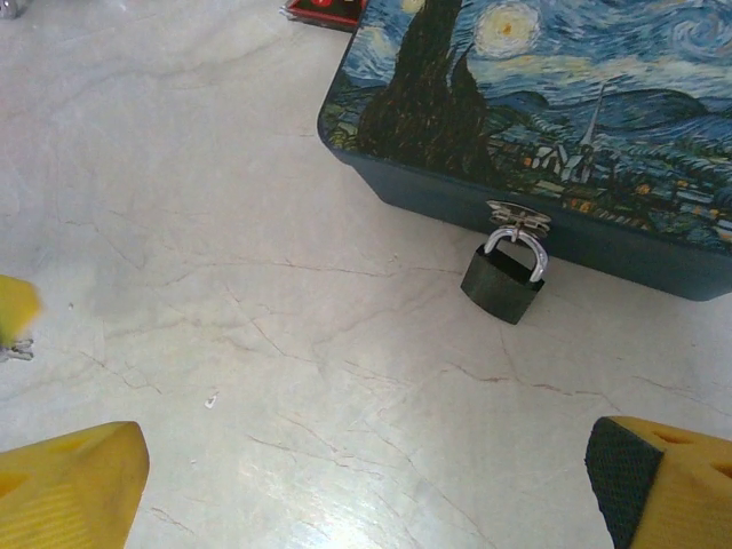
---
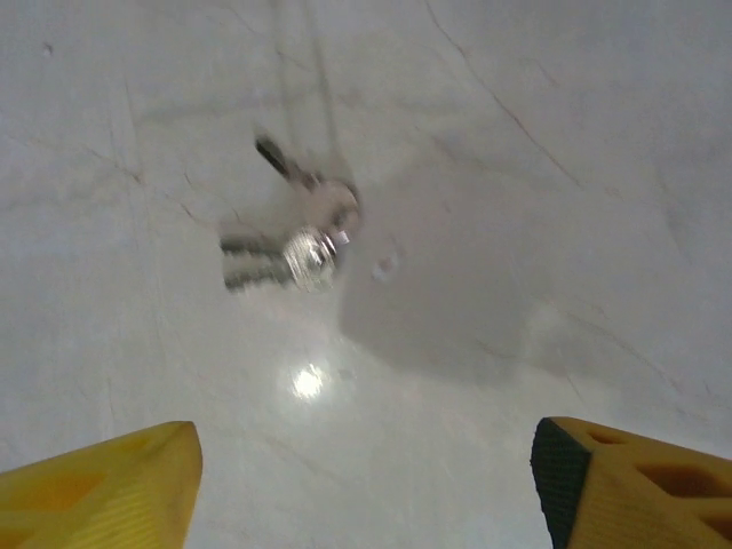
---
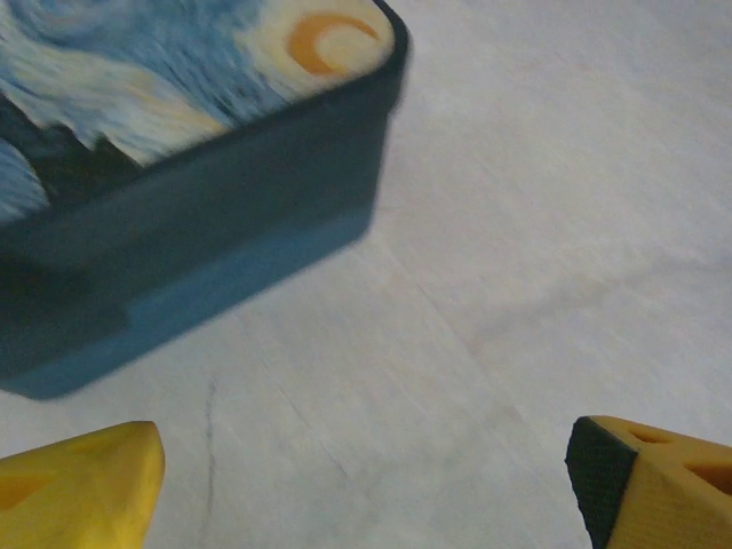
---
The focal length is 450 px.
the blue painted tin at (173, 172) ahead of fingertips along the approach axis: 12 mm
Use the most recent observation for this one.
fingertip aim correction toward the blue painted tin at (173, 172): 35 mm left, 54 mm up
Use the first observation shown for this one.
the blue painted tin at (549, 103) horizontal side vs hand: right
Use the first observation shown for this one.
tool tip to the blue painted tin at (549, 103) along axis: 95 mm
